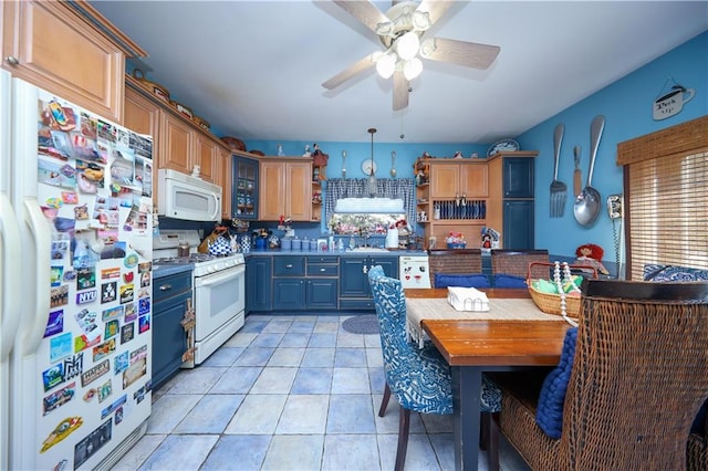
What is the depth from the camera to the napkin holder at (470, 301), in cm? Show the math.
Opposite edges: (447, 299), (488, 300)
Actual size parallel to the image plane ≈ 22.7 cm
Size in pixels = sqrt((488 - 447)^2 + (300 - 299)^2) = 41 px
Focal length ≈ 250 px
Depth = focal length * actual size / size in pixels = 250 * 22.7 / 41 = 138.4 cm
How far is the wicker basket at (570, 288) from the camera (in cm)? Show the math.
Opposite edges: (526, 278), (595, 278)
Actual size parallel to the image plane ≈ 35.7 cm
Size in pixels = 595 - 526 = 69 px
Depth = focal length * actual size / size in pixels = 250 * 35.7 / 69 = 129.3 cm
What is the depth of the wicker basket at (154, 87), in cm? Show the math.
Opposite edges: (132, 70), (171, 101)
Actual size parallel to the image plane ≈ 41.0 cm
Size in pixels = sqrt((171 - 132)^2 + (101 - 70)^2) = 50 px
Depth = focal length * actual size / size in pixels = 250 * 41.0 / 50 = 205.0 cm
